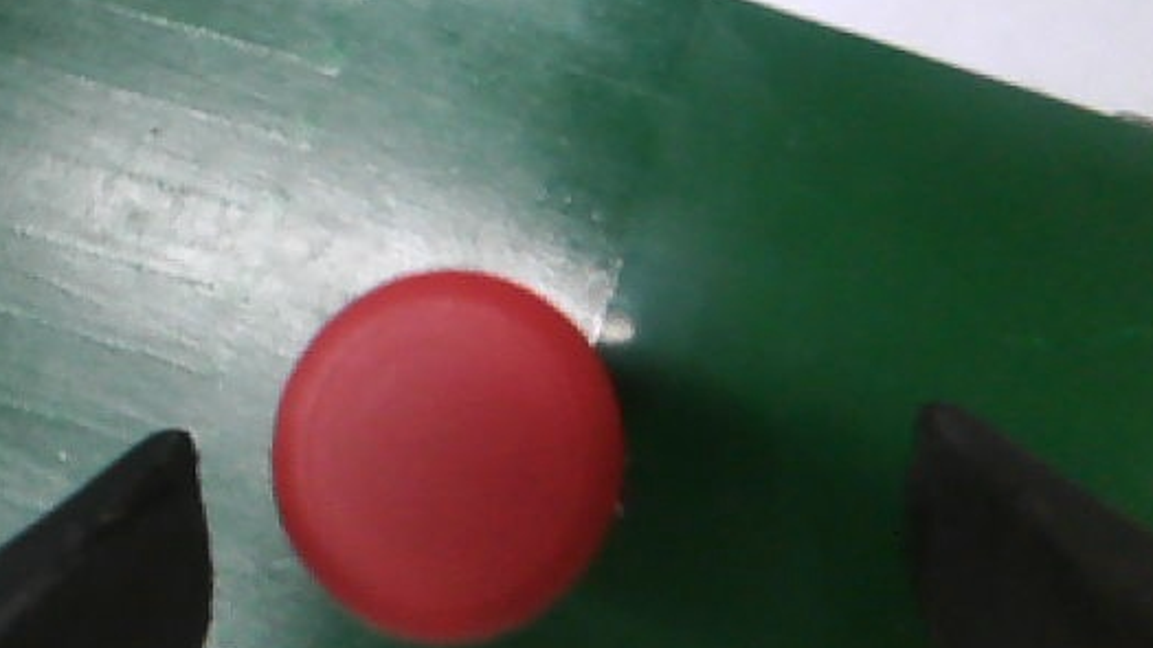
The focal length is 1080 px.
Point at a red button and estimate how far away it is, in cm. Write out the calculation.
Location: (449, 453)
Edges: (322, 581), (575, 328)
Size in pixels = √((575 − 322)² + (581 − 328)²) = 358 px
Actual size ≈ 3.6 cm
Distance = focal length × actual size ÷ size in pixels = 1080 × 3.6 ÷ 358 = 10.9 cm
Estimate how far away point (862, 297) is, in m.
0.191
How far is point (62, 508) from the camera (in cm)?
9.8
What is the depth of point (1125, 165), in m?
0.193
